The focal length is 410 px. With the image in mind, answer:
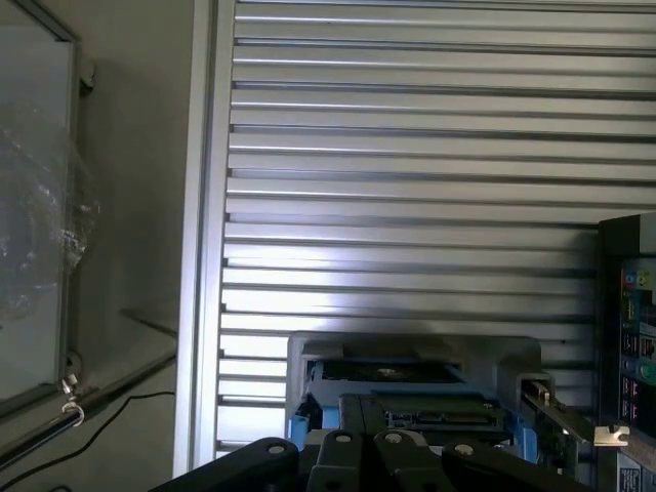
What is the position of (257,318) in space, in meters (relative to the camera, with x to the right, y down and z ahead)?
(-0.061, 0.060, 0.357)

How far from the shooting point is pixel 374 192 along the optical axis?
356 mm

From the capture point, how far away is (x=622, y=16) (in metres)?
0.356

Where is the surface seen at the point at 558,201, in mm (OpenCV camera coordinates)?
(203, -43, 352)

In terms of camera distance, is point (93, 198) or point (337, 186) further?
point (93, 198)

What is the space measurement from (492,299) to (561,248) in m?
0.076

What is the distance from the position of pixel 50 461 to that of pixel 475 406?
1495mm

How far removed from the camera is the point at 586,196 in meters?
0.352

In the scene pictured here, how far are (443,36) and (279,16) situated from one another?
149mm

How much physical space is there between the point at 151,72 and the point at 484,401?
1356 mm

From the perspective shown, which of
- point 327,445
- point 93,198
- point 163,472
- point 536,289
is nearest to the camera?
point 327,445

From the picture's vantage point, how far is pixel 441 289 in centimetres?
35.2

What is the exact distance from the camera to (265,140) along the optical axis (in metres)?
0.360

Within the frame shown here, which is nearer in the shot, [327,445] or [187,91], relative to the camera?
[327,445]

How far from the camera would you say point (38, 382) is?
1086 millimetres

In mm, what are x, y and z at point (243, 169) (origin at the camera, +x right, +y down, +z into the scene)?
(-76, -73, 364)

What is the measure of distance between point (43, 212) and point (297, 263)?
0.997 m

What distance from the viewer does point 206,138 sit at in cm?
36.7

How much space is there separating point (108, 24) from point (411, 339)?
4.663 feet

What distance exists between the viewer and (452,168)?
355mm

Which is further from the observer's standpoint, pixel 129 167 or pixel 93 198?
pixel 129 167

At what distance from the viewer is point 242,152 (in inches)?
14.30

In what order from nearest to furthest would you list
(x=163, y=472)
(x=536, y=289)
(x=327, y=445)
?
(x=327, y=445) → (x=536, y=289) → (x=163, y=472)
